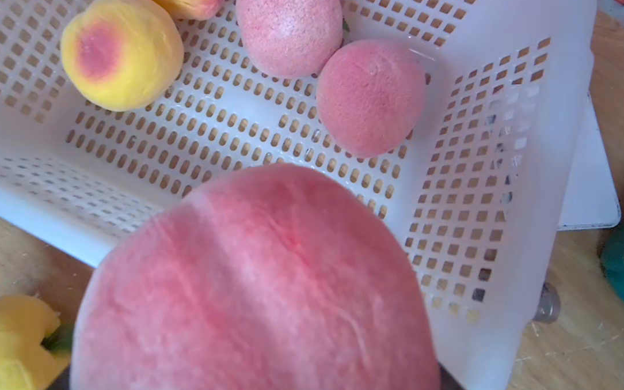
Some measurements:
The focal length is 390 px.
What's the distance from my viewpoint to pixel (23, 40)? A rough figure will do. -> 23 cm
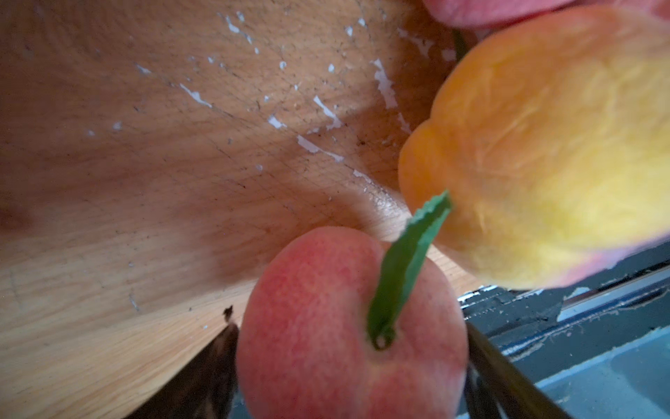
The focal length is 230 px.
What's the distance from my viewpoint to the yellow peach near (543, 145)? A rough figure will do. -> 5 cm
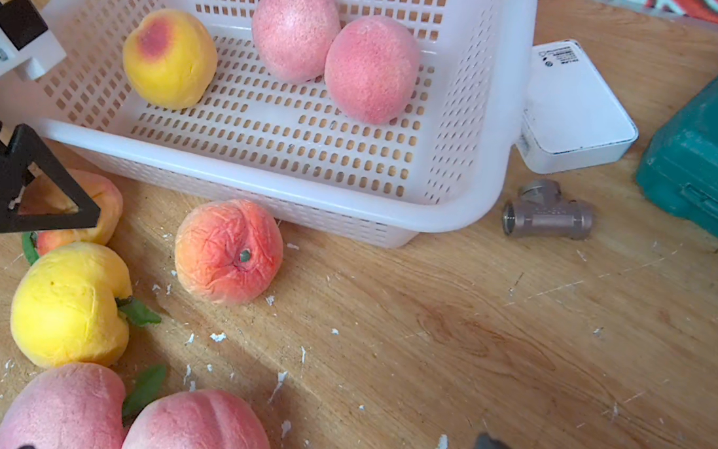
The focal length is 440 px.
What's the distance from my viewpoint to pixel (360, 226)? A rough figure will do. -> 30 cm
